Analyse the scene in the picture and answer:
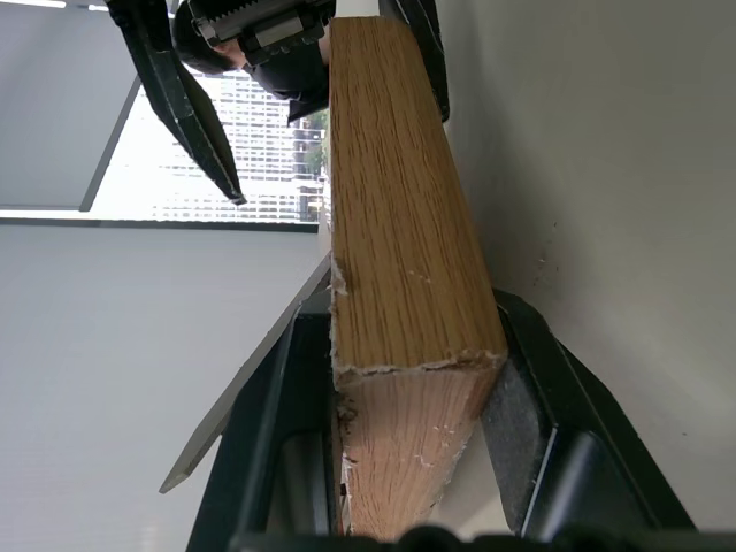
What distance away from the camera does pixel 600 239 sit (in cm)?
7.9

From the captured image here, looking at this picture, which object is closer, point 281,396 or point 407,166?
point 281,396

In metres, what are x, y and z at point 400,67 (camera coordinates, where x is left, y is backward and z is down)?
(-0.008, -0.116, -0.054)

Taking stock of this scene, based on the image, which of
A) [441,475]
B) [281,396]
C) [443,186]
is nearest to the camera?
[281,396]

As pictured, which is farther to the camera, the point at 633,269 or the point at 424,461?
the point at 424,461

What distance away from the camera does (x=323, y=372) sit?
6.6 cm

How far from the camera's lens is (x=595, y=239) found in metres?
0.080

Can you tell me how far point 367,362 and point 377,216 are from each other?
27 millimetres

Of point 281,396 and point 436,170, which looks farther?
point 436,170

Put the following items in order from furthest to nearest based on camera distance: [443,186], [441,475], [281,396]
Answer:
[441,475]
[443,186]
[281,396]

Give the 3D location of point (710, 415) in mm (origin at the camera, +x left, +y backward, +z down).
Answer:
(-49, -64, 20)

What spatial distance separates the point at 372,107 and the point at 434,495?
4.34 inches

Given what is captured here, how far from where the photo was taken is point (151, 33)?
0.142m

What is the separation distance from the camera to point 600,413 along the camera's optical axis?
64 mm

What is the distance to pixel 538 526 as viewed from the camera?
0.222 ft

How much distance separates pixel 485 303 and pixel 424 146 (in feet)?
0.129

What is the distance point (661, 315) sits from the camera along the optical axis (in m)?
0.069

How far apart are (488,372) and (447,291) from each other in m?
0.014

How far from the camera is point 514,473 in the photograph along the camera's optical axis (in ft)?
0.231

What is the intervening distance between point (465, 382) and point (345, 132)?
0.057 metres

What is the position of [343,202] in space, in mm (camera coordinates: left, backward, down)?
(4, -81, -13)

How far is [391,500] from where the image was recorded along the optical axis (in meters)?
0.132

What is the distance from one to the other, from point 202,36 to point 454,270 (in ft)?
0.471
